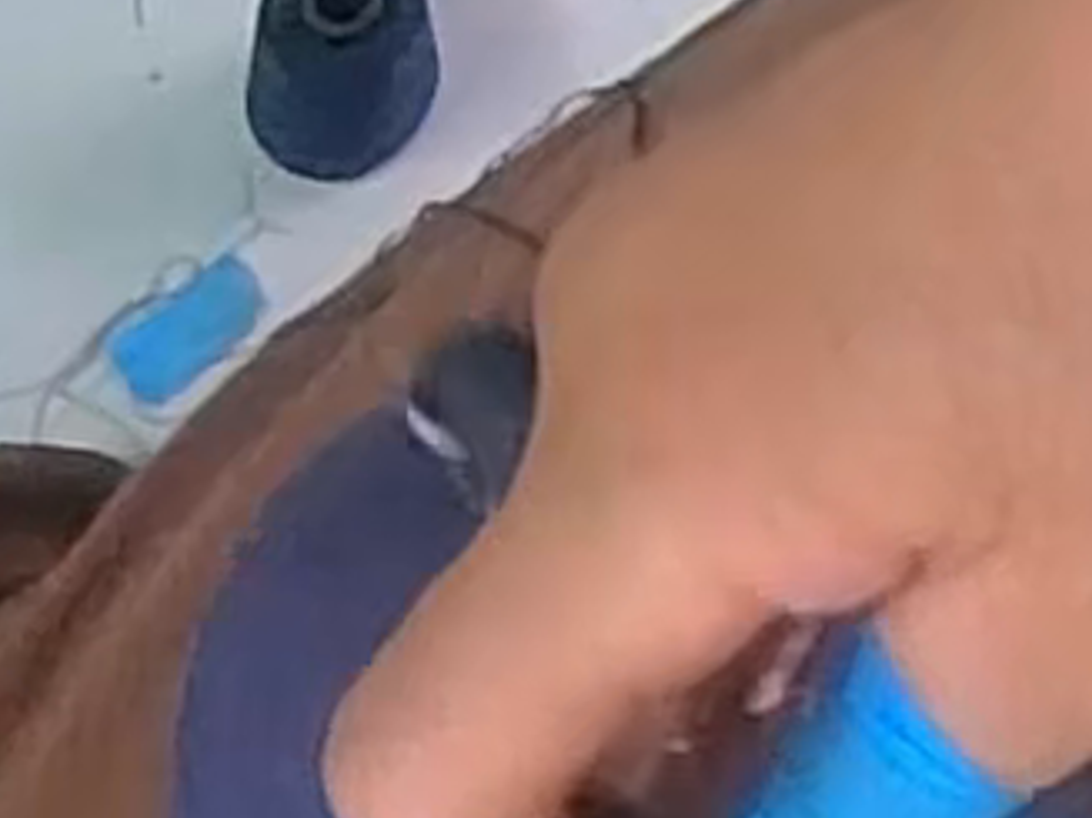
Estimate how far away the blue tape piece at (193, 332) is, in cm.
81.5
